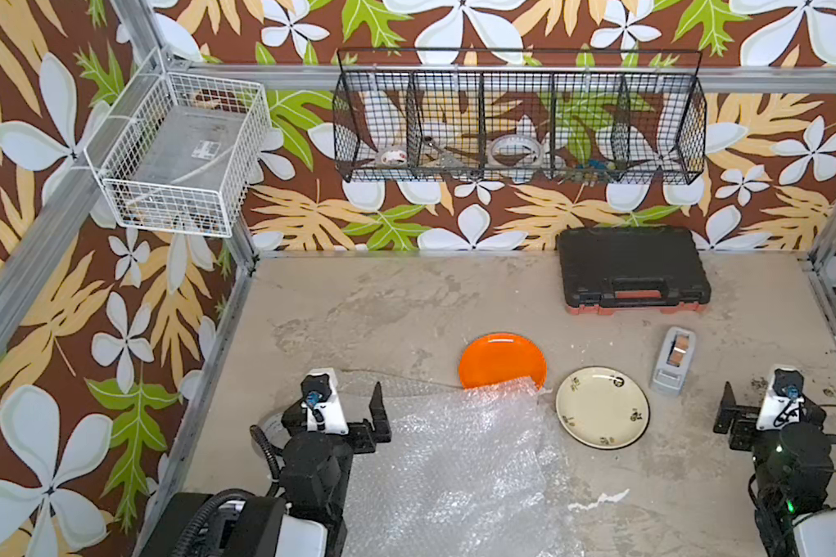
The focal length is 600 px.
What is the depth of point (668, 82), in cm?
93.3
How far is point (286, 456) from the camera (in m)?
0.694
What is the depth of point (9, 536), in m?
0.658
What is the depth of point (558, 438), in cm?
94.0
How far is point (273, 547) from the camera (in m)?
0.506
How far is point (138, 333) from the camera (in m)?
0.904
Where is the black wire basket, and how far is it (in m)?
(413, 116), 0.982 m
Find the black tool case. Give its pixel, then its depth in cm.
(603, 269), 117.6 cm
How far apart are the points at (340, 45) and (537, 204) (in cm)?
45.4
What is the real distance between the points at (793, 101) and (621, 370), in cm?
53.3
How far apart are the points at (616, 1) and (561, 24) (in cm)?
8.6
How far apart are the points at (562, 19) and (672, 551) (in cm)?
79.6
